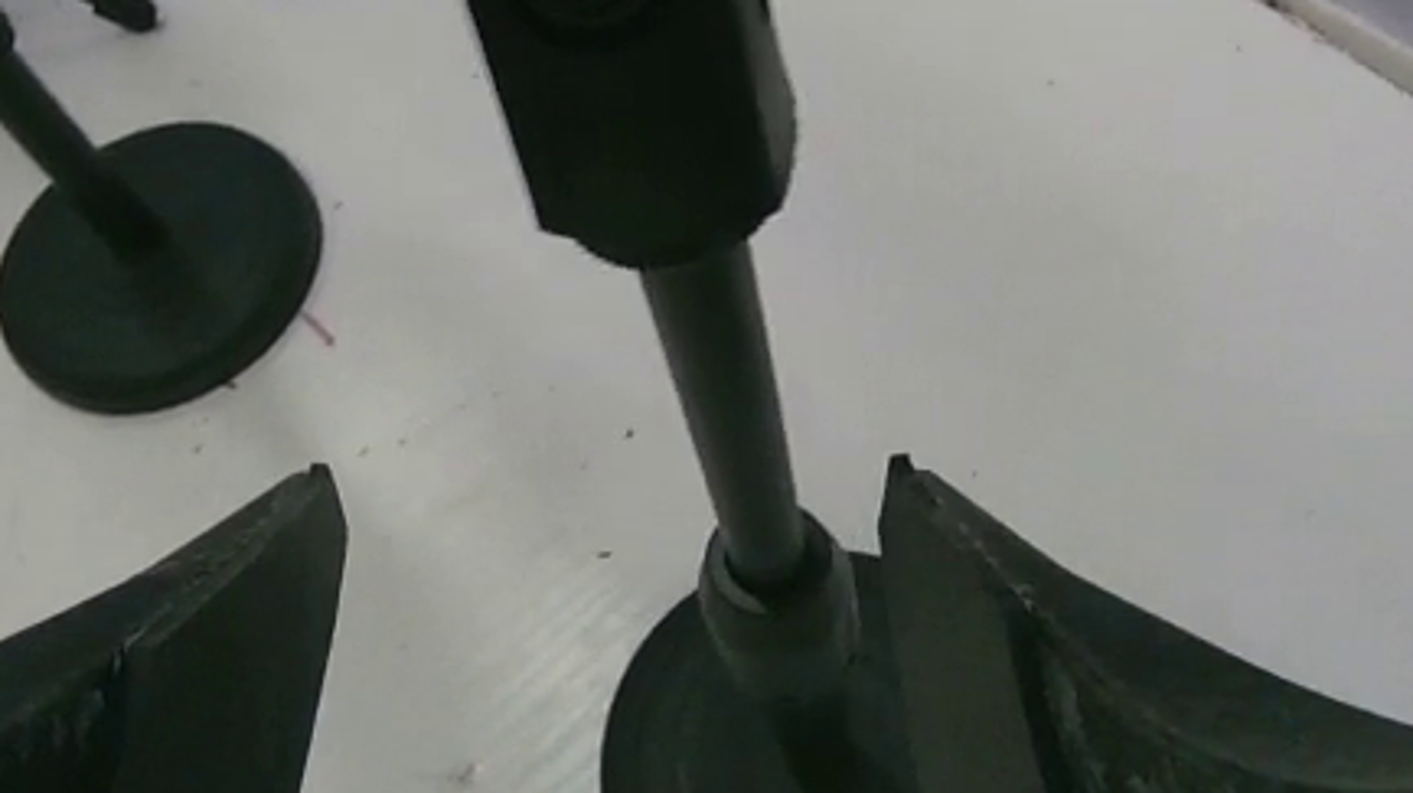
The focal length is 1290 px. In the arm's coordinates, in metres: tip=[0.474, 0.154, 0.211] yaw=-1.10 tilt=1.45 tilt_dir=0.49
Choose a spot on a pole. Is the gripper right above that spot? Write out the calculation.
Pole: pixel (735, 399)
Where the gripper would land: (609, 502)
Gap right in the image ~ 0.015 m
Gap up in the image ~ 0.006 m
Image right, in the arm's axes = (cos(yaw), sin(yaw)) = (cos(-1.10), sin(-1.10)) = (0.454, -0.891)
Image up, in the arm's axes = (-sin(yaw), cos(yaw)) = (0.891, 0.454)
Move = gap right * image right + gap up * image up = 0.015 * (0.454, -0.891) + 0.006 * (0.891, 0.454) = (0.012, -0.011) m
Target = tip + move = (0.474, 0.154) + (0.012, -0.011) = (0.486, 0.143) m
Length of the move = sqrt(0.012**2 + (-0.011)**2) = 0.016 m
Lined up (within 0.02 m)? 0.016 < 0.02, so yes
